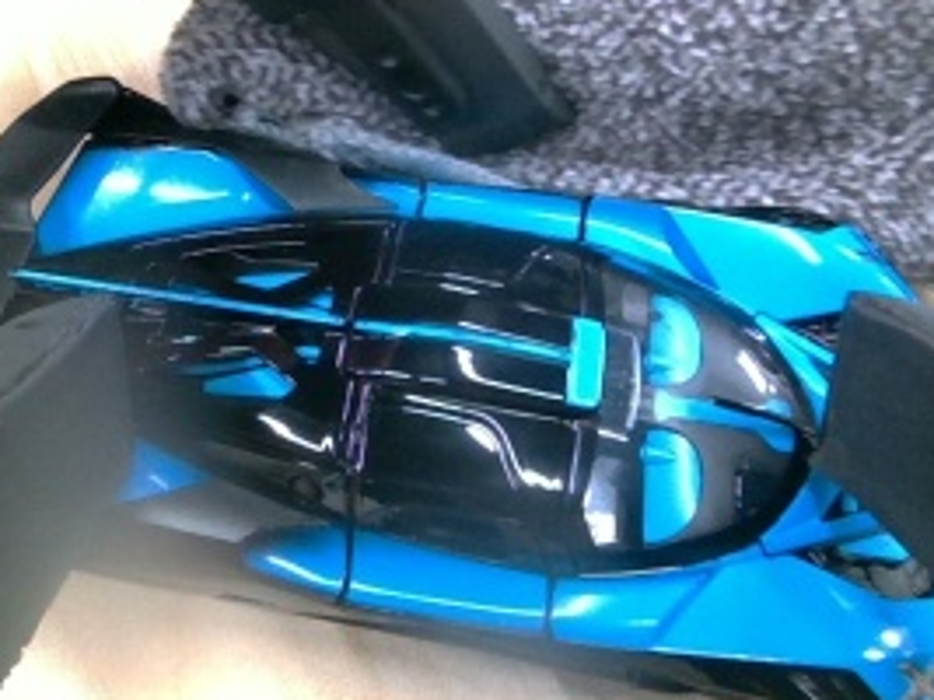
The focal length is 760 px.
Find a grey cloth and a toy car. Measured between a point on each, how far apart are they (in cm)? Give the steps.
Grey cloth: at (827, 43), depth ≈ 10.2 cm
Toy car: at (477, 383), depth ≈ 9.1 cm
Offset across the image ≈ 6.5 cm
Depth offset = 10.2 − 9.1 = 1.1 cm
Total distance = √(offset across the image² + depth offset²) = √(6.5² + 1.1²) = 6.6 cm
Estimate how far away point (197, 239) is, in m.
0.108
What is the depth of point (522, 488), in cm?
8.9
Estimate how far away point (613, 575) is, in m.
0.090
